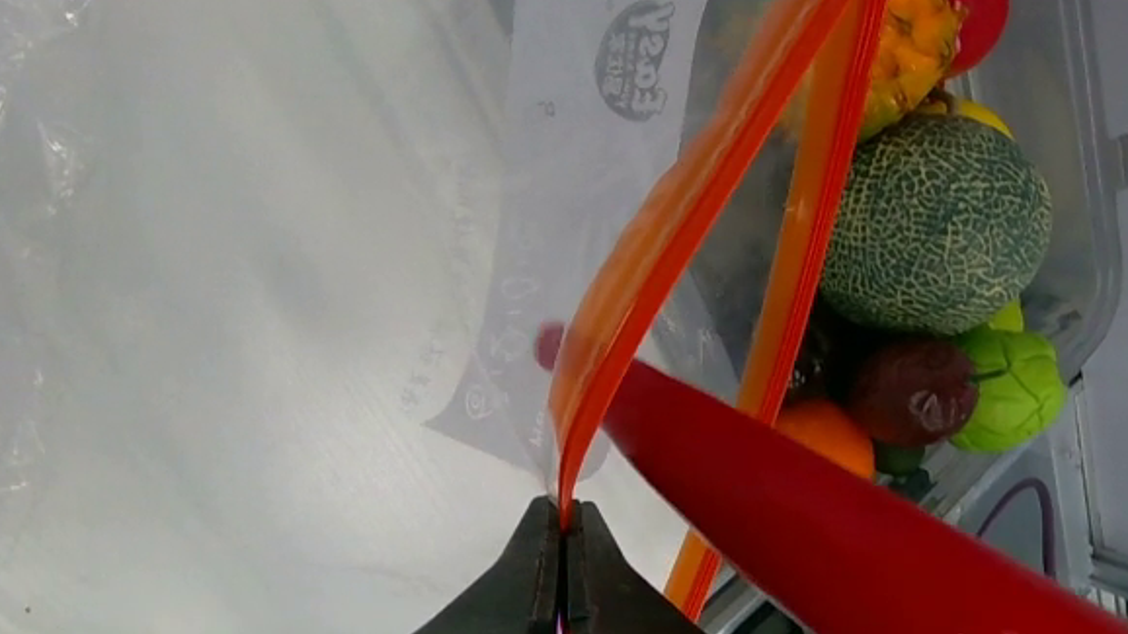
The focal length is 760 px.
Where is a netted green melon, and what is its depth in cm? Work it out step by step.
Location: (947, 211)
Endpoints: (914, 332), (972, 121)
Span in the image = √((972 - 914)² + (332 - 121)²) = 219 px
Actual span ≈ 10.3 cm
Distance = focal length · actual span / span in the image = 760 · 10.3 / 219 = 35.7 cm
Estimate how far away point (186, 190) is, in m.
0.288
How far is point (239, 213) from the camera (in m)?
0.299
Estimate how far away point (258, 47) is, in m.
0.290
